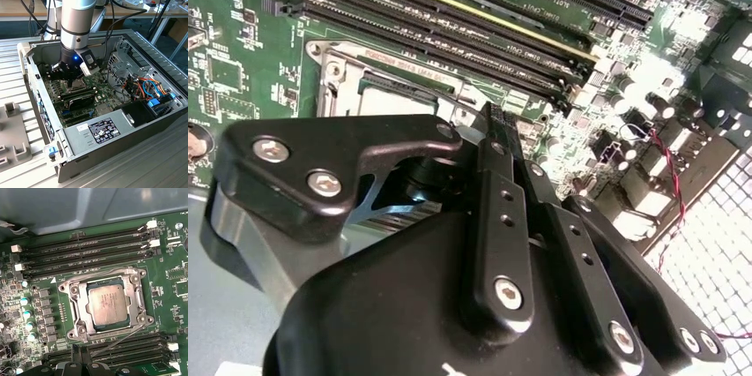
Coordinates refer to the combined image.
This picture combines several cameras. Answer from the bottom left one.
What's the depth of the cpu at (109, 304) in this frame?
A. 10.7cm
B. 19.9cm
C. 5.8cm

B

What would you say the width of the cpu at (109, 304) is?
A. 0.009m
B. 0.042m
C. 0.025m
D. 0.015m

B

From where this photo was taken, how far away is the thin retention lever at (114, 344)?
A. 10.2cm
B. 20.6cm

B

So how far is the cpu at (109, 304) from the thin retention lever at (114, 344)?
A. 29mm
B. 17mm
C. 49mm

C

